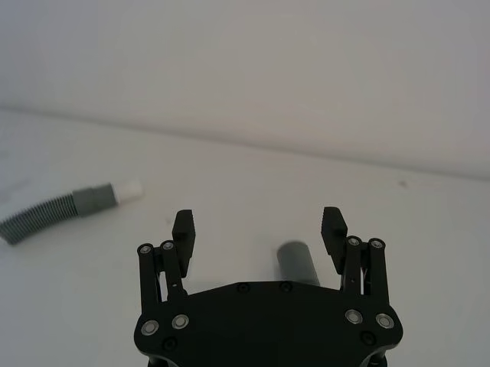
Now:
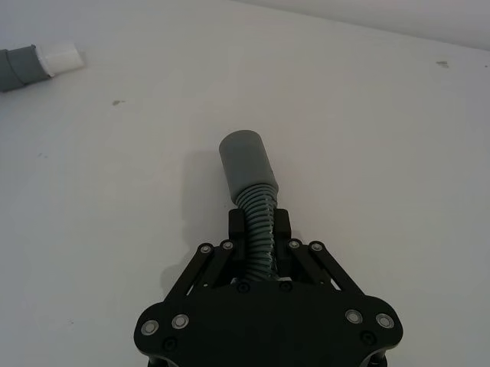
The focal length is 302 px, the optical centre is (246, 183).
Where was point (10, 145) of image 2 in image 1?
[89, 256]
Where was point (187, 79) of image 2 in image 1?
[219, 202]
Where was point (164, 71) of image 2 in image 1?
[202, 197]
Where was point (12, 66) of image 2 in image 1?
[94, 198]
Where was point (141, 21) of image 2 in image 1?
[179, 162]
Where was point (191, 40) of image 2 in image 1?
[218, 174]
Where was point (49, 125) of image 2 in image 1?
[118, 240]
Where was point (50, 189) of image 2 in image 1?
[124, 289]
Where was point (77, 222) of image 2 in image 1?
hidden
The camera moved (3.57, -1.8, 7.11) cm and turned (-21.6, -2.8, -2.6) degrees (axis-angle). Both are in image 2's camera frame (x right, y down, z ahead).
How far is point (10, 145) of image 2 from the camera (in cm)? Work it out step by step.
Same point in image 1: (89, 256)
Lens distortion: small
Corrected for the turn = (89, 256) rotated by (21.6, 2.8, 2.6) degrees = (109, 134)
Shift in x = 109 - 10 = 99 px
Pixels from centre = 109 - 246 = -137 px
Depth = (focal length × move right - pixels from centre × move ahead) / shift = (302 × 3.57 - (-137) × 7.11) / 99 = (1078.14 - (-974.07)) / 99 = 2052.21 / 99 = 20.7 cm
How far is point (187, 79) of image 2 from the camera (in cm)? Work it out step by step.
Same point in image 1: (219, 202)
Lens distortion: small
Corrected for the turn = (219, 202) rotated by (21.6, 2.8, 2.6) degrees = (235, 84)
Shift in x = 235 - 187 = 48 px
Pixels from centre = 235 - 246 = -11 px
Depth = (focal length × move right - pixels from centre × move ahead) / shift = (302 × 3.57 - (-11) × 7.11) / 48 = (1078.14 - (-78.21)) / 48 = 1156.35 / 48 = 24.1 cm
